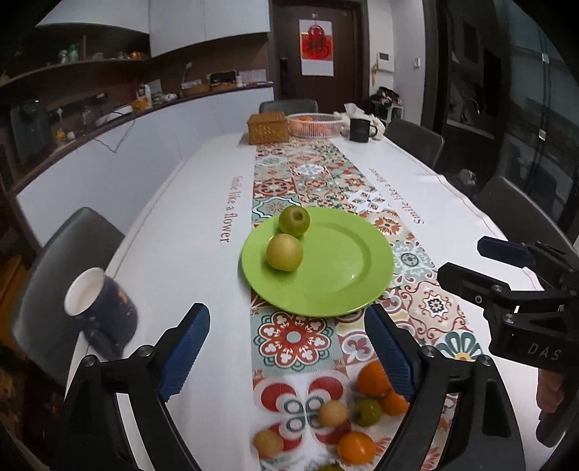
distance from camera to the surface at <247, 335>: 243 millimetres
the surface at <212, 346> depth value: 231 millimetres
the surface at <448, 247> distance from lens: 332 millimetres
the surface at <364, 216> camera depth: 409 millimetres
the surface at <132, 221> farther than the surface at <118, 173> by: 159 millimetres
depth to the surface at <369, 274>: 285 millimetres
